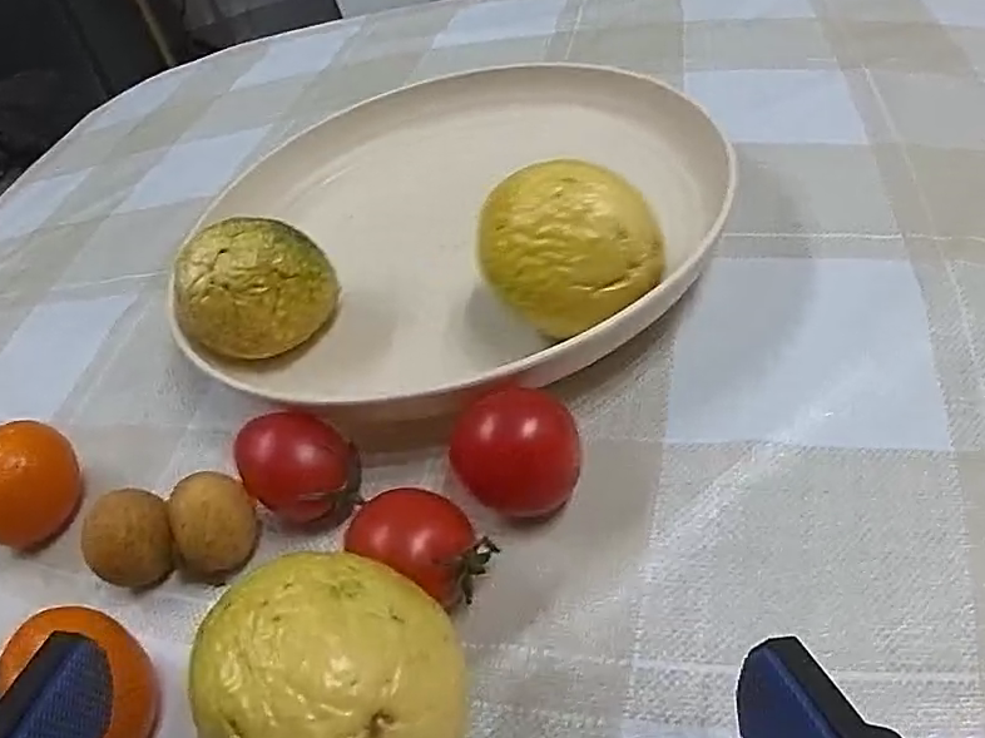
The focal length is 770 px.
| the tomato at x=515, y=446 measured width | 0.03 m |
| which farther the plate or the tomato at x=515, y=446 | the plate |
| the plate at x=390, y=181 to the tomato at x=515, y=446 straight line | 0.18 m |
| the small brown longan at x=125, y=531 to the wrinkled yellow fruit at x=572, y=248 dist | 0.14 m |
